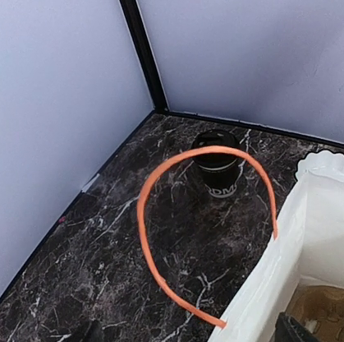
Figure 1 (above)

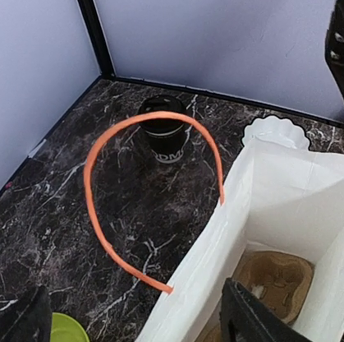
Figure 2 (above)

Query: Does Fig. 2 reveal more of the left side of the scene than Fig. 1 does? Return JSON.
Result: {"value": "no"}
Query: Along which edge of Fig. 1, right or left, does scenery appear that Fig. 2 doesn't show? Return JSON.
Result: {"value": "left"}
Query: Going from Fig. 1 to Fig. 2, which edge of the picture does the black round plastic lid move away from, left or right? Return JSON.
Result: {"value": "right"}
